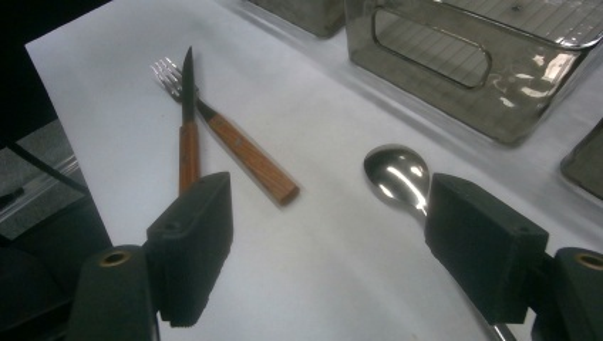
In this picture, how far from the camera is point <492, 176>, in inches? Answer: 7.5
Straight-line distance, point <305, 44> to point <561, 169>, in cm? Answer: 22.1
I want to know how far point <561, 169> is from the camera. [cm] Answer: 18.1
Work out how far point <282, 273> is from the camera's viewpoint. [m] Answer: 0.183
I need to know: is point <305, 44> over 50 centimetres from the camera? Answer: No.
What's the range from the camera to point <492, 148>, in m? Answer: 0.199
